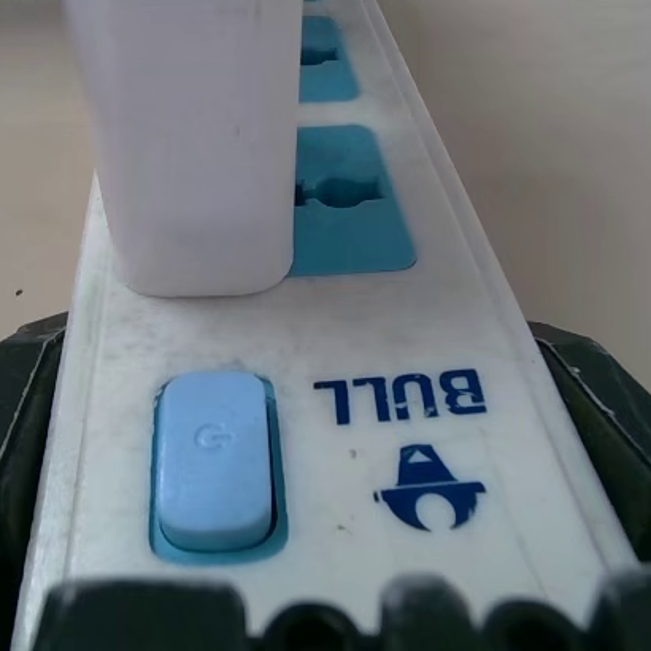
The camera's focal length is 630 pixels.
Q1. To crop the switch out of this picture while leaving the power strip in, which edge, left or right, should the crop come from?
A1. left

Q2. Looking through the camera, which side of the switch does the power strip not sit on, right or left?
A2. left

